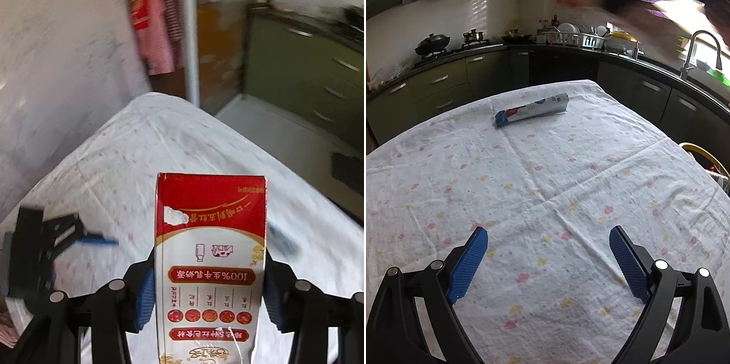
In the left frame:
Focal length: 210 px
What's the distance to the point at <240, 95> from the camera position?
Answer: 148.5 centimetres
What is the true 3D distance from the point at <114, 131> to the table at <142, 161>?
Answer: 11.5 centimetres
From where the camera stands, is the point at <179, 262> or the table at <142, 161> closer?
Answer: the point at <179, 262>
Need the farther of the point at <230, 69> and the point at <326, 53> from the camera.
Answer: the point at <230, 69>
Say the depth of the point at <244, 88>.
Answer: 143.3 centimetres
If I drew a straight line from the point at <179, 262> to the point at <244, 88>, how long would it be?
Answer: 161.1 centimetres
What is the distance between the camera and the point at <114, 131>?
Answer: 41.6 centimetres
